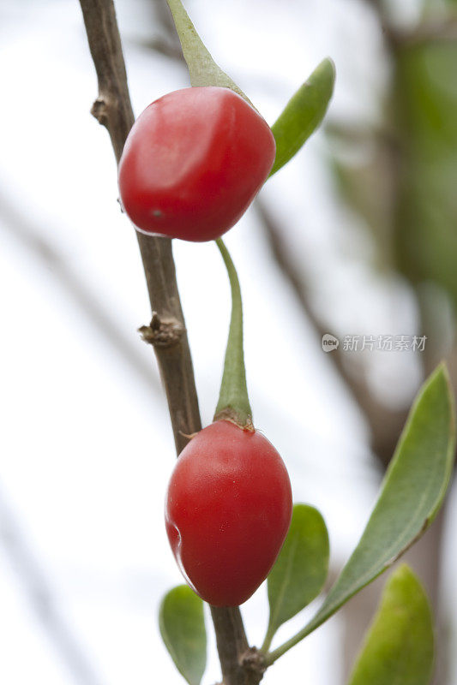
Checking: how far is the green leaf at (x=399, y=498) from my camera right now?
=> Roughly 118mm
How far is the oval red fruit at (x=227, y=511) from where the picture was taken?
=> Roughly 96mm
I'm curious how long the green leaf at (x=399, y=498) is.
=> Roughly 32mm
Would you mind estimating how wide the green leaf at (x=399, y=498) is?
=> Roughly 5mm
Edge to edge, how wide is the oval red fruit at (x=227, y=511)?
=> Roughly 10mm
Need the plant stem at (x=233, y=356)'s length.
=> Roughly 16mm
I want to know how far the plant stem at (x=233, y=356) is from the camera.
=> Roughly 105mm
